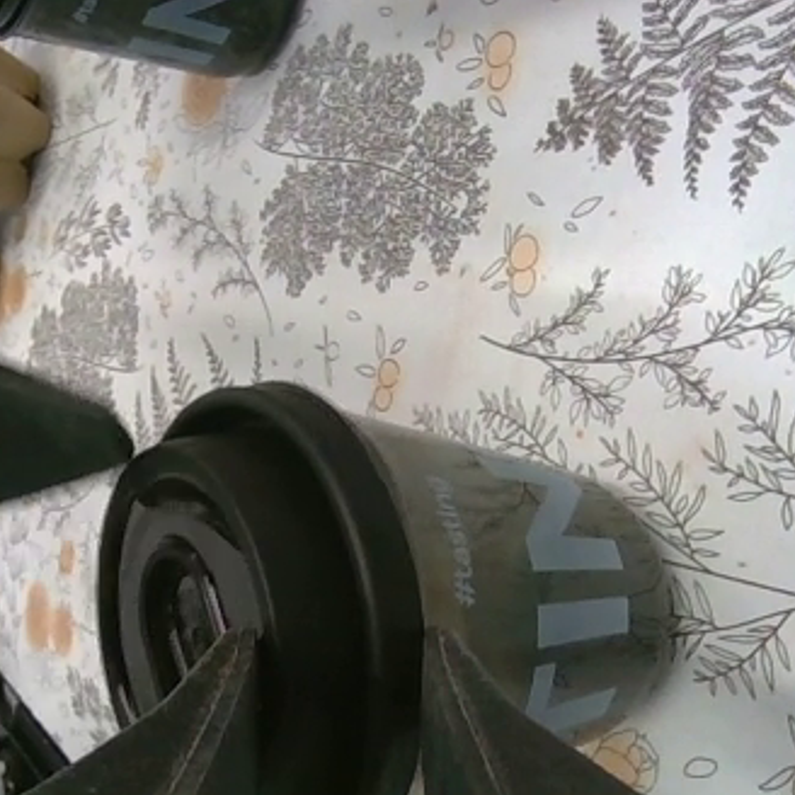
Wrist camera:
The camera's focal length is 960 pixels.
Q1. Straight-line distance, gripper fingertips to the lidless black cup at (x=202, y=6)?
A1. 26.4 cm

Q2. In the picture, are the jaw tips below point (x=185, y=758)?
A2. no

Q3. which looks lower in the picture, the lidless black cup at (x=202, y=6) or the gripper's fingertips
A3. the gripper's fingertips

